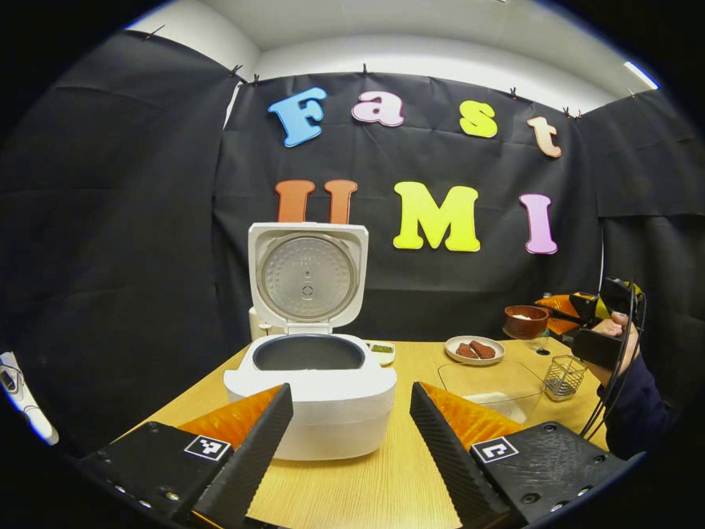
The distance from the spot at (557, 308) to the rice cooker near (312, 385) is 42.2 centimeters.
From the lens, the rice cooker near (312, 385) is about 25.4 centimeters away.
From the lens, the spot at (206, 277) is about 93.9 centimeters away.
